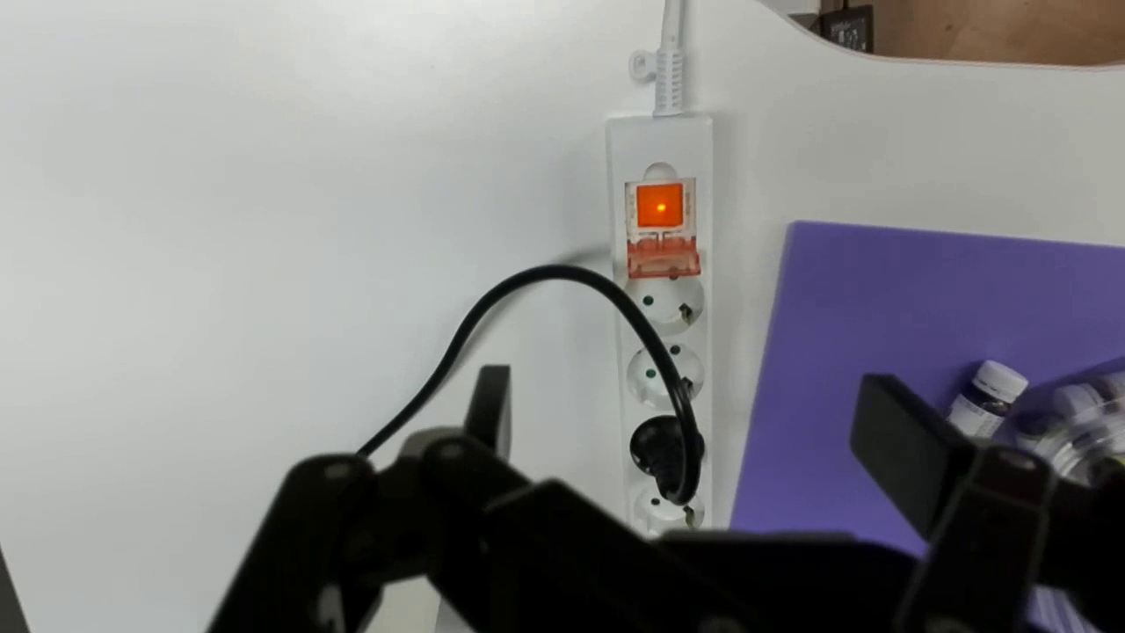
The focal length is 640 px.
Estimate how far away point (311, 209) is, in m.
0.358
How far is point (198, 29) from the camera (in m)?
0.329
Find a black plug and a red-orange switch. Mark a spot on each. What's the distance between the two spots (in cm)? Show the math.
Black plug: pixel (657, 438), depth ≈ 33.2 cm
Red-orange switch: pixel (657, 196), depth ≈ 30.3 cm
Offset across the image ≈ 11.9 cm
Depth offset = 33.2 − 30.3 = 2.9 cm
Total distance = √(offset across the image² + depth offset²) = √(11.9² + 2.9²) = 12.2 cm
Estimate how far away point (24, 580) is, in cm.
47.6
